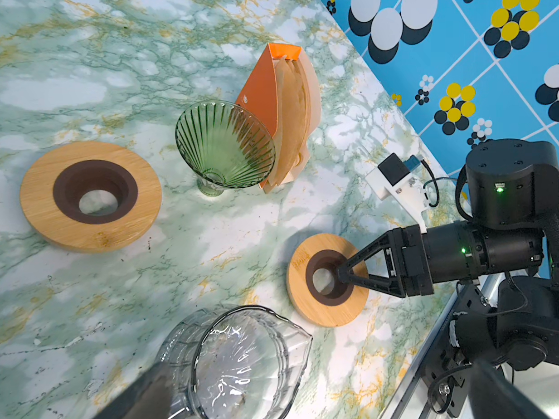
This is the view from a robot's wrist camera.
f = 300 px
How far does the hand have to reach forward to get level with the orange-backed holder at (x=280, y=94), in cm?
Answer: 28.4
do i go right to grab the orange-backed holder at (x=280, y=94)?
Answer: No.
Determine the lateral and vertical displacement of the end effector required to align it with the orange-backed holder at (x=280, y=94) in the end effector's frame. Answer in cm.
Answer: left 3.7, up 3.7
